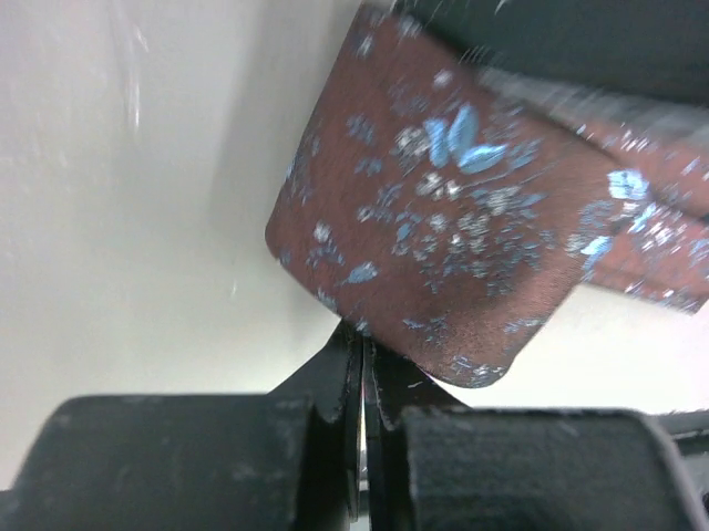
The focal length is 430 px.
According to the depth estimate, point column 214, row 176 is 13.2 cm from the camera.
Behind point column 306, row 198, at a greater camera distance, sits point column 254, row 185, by 2.3 cm.
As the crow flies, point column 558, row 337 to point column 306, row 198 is 15.9 cm.
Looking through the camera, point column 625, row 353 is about 23.7 cm away.
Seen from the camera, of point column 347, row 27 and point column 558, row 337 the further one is point column 558, row 337.
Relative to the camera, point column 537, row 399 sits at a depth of 22.5 cm.
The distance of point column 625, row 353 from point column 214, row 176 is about 23.1 cm.
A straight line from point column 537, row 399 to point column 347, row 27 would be 19.7 cm long.
